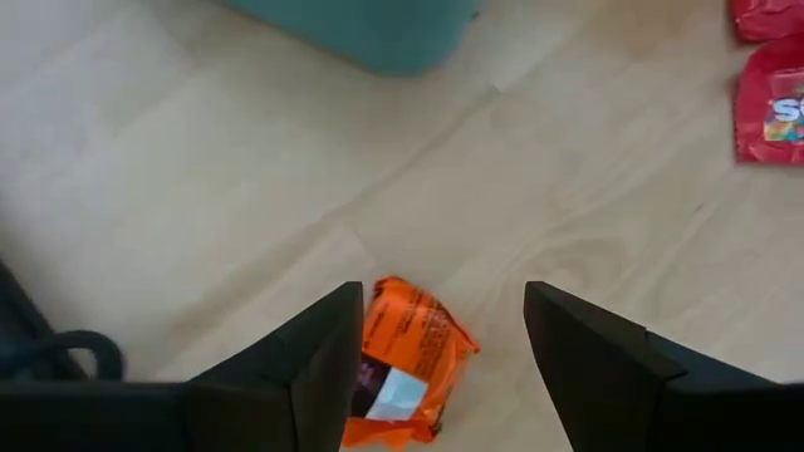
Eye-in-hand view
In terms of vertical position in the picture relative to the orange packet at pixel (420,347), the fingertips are further up.
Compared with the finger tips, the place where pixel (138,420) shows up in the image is lower.
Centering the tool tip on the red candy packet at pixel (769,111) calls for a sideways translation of 6.0 inches right.
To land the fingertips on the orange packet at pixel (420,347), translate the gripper 0.2 inches left, 1.5 inches down and 1.2 inches forward.
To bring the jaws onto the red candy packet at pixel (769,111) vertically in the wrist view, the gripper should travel 1.7 inches up.
